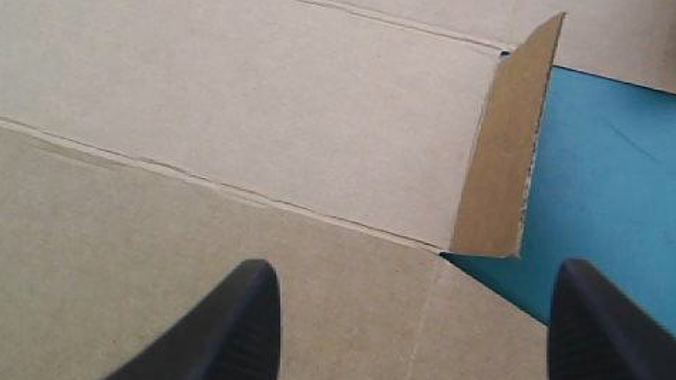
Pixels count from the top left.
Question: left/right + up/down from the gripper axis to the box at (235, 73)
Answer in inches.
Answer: 3.4 in to the left / 1.1 in down

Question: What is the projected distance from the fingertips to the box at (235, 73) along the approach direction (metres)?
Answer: 0.235 m

